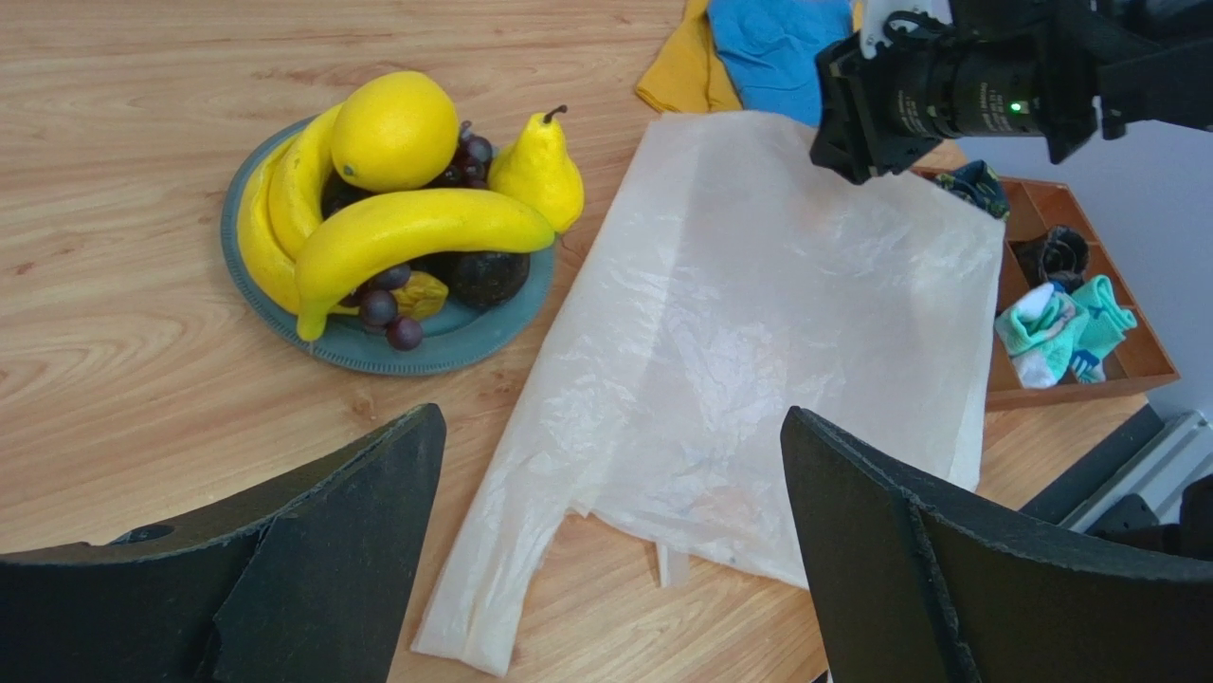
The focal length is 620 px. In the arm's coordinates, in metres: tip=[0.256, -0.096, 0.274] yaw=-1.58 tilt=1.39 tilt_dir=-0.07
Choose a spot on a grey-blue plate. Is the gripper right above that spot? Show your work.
Grey-blue plate: at (469, 333)
Where the gripper would land: (475, 578)
Gap right in the image ≈ -0.023 m
Gap up in the image ≈ 0.157 m
Image right, in the arm's axes = (cos(yaw), sin(yaw)) = (cos(-1.58), sin(-1.58)) = (-0.009, -1.000)
Image up, in the arm's axes = (-sin(yaw), cos(yaw)) = (1.000, -0.009)
Move = gap right × image right + gap up × image up = -0.023 × (-0.009, -1.000) + 0.157 × (1.000, -0.009) = (0.157, 0.022) m
New position = tip + move = (0.256, -0.096) + (0.157, 0.022) = (0.413, -0.074) m
Distance to move = √(0.157² + 0.022²) = 0.159 m
Lined up (within 0.02 m)? 0.159 ≥ 0.02, so no
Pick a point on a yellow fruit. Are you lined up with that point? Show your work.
Yellow fruit: at (398, 119)
Where the gripper would land: (475, 578)
Gap right in the image ≈ -0.086 m
Gap up in the image ≈ 0.229 m
Image right, in the arm's axes = (cos(yaw), sin(yaw)) = (cos(-1.58), sin(-1.58)) = (-0.009, -1.000)
Image up, in the arm's axes = (-sin(yaw), cos(yaw)) = (1.000, -0.009)
Move = gap right × image right + gap up × image up = -0.086 × (-0.009, -1.000) + 0.229 × (1.000, -0.009) = (0.230, 0.084) m
New position = tip + move = (0.256, -0.096) + (0.230, 0.084) = (0.486, -0.012) m
Distance to move = √(0.230² + 0.084²) = 0.245 m
Lined up (within 0.02 m)? 0.245 ≥ 0.02, so no
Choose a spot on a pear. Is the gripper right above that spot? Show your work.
Pear: at (533, 172)
Where the gripper would land: (475, 578)
Gap right in the image ≈ -0.001 m
Gap up in the image ≈ 0.248 m
Image right, in the arm's axes = (cos(yaw), sin(yaw)) = (cos(-1.58), sin(-1.58)) = (-0.009, -1.000)
Image up, in the arm's axes = (-sin(yaw), cos(yaw)) = (1.000, -0.009)
Move = gap right × image right + gap up × image up = -0.001 × (-0.009, -1.000) + 0.248 × (1.000, -0.009) = (0.248, -0.001) m
New position = tip + move = (0.256, -0.096) + (0.248, -0.001) = (0.504, -0.097) m
Distance to move = √(0.248² + (-0.001)²) = 0.248 m
Lined up (within 0.02 m)? 0.248 ≥ 0.02, so no
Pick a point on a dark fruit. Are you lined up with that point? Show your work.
Dark fruit: at (406, 335)
Where the gripper would land: (475, 578)
Gap right in the image ≈ -0.061 m
Gap up in the image ≈ 0.125 m
Image right, in the arm's axes = (cos(yaw), sin(yaw)) = (cos(-1.58), sin(-1.58)) = (-0.009, -1.000)
Image up, in the arm's axes = (-sin(yaw), cos(yaw)) = (1.000, -0.009)
Move = gap right × image right + gap up × image up = -0.061 × (-0.009, -1.000) + 0.125 × (1.000, -0.009) = (0.126, 0.060) m
New position = tip + move = (0.256, -0.096) + (0.126, 0.060) = (0.382, -0.036) m
Distance to move = √(0.126² + 0.060²) = 0.140 m
Lined up (within 0.02 m)? 0.140 ≥ 0.02, so no
